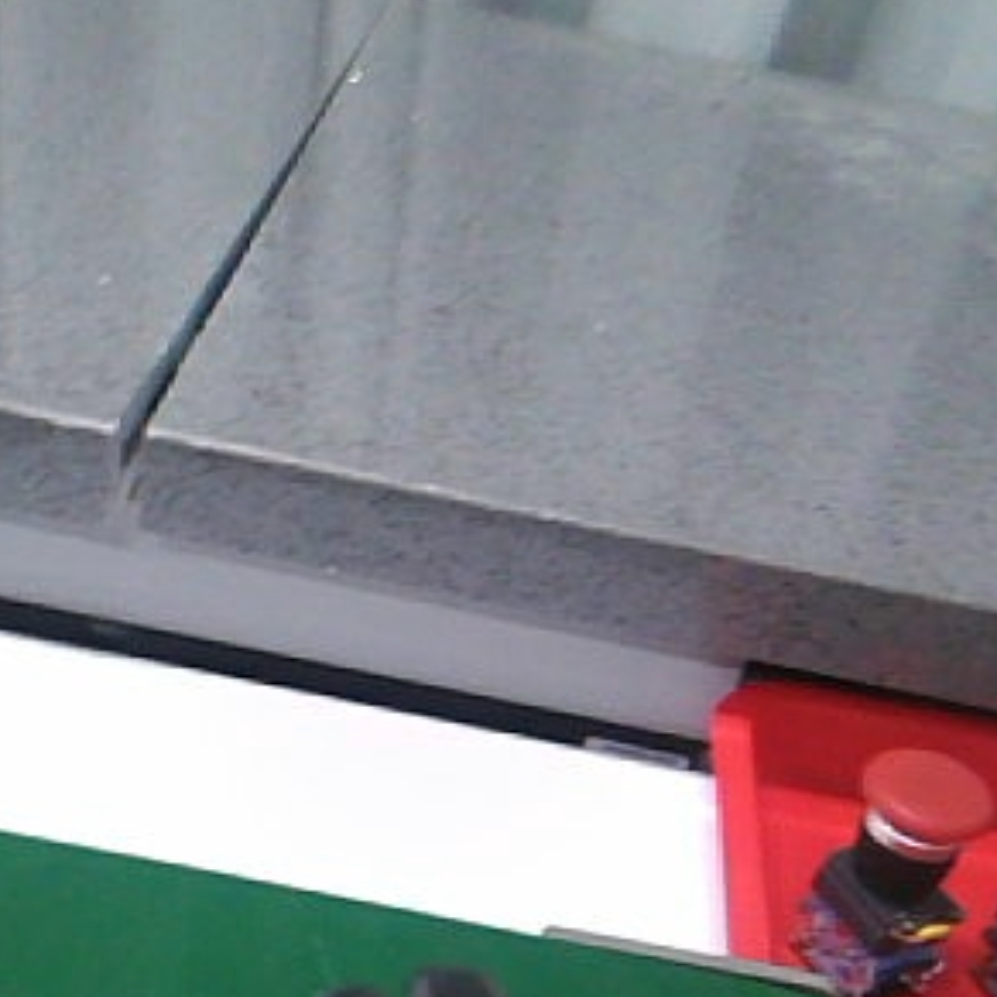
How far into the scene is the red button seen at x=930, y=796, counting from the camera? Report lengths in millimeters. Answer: About 482 millimeters.
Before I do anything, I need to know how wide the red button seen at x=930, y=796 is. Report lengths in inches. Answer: I'd put it at 1.5 inches.
